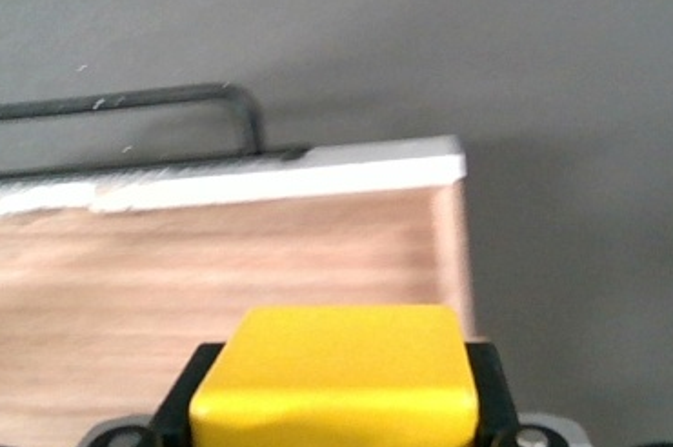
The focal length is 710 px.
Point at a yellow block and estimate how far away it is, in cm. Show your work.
Pixel: (333, 415)
Opposite edges: (193, 439), (472, 439)
Span in the image = 472 − 193 = 279 px
Real span ≈ 4.6 cm
Depth = focal length × real span ÷ span in the image = 710 × 4.6 ÷ 279 = 11.7 cm
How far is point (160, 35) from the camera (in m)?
0.432
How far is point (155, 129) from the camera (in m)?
0.439
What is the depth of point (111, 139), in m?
0.440
